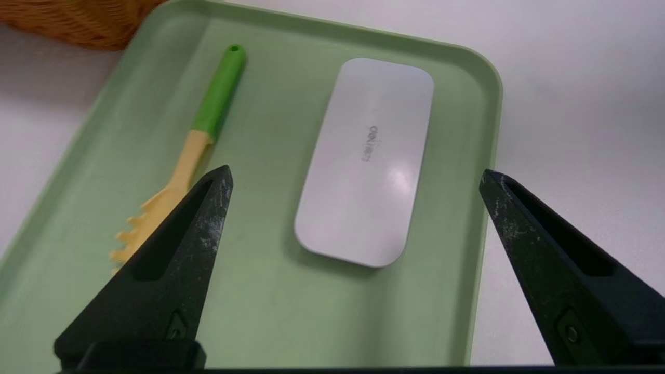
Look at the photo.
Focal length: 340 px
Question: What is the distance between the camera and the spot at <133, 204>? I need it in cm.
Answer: about 21.4 cm

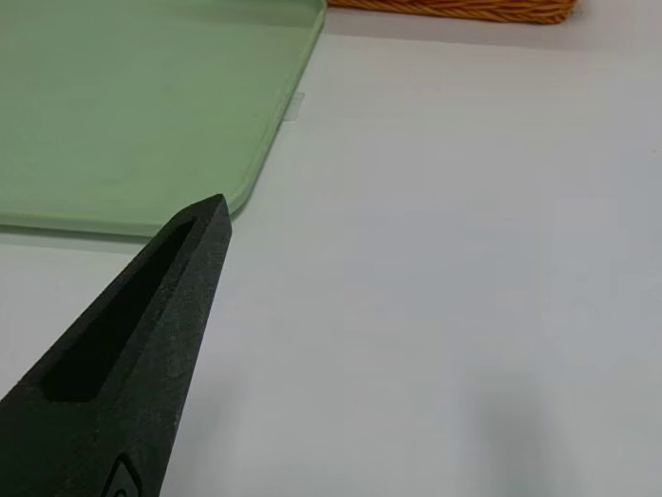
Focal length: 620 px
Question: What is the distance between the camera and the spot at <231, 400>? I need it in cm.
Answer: about 21.7 cm

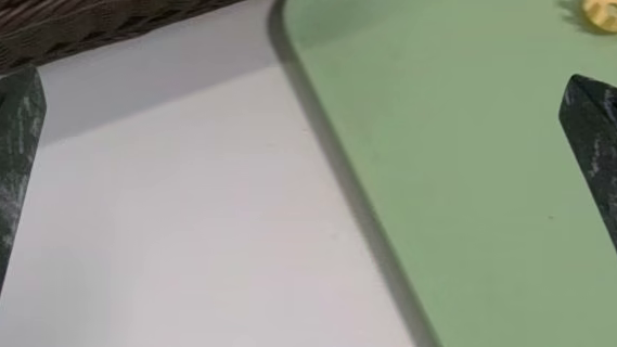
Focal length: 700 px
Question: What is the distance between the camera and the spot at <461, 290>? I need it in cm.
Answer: about 35.8 cm

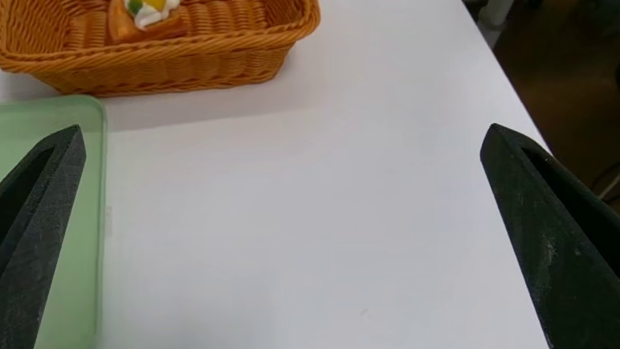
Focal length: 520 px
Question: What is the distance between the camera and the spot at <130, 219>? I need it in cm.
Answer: about 42.9 cm

